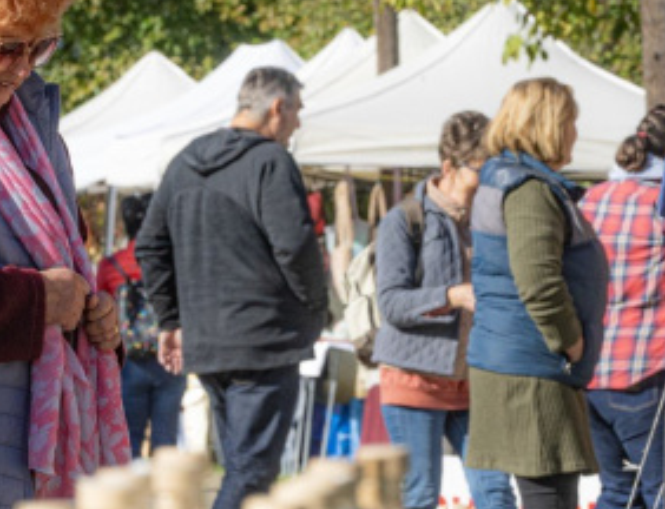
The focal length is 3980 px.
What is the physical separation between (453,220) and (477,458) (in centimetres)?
212

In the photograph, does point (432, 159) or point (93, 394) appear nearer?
point (93, 394)

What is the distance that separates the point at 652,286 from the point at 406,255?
42.4 inches

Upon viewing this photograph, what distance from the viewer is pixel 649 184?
13.0 meters

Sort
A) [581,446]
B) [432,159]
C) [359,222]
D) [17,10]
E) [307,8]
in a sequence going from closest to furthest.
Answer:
1. [17,10]
2. [581,446]
3. [432,159]
4. [359,222]
5. [307,8]

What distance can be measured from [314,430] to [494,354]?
12331 millimetres

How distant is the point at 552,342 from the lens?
1145 cm

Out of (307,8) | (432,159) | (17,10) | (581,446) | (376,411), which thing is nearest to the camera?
(17,10)

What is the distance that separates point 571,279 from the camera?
38.2 ft

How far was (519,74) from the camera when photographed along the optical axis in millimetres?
24744

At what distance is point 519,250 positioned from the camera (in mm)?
11429

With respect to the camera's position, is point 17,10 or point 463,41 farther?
point 463,41

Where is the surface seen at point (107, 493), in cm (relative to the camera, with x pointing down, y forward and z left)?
(18, 303, 17)

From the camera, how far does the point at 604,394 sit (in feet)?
43.0

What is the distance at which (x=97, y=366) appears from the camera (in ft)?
23.5

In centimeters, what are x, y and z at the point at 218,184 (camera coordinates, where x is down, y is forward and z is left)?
(-23, 1299, 37)

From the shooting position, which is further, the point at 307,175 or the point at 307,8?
the point at 307,8

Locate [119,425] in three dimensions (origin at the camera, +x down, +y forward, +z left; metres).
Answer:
(0.31, 7.24, 0.39)

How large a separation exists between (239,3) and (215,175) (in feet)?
113

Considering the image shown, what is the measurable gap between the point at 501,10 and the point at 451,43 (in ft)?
2.12

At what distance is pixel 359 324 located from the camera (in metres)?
17.2

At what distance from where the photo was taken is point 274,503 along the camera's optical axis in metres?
2.97

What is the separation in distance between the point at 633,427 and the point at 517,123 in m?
1.62
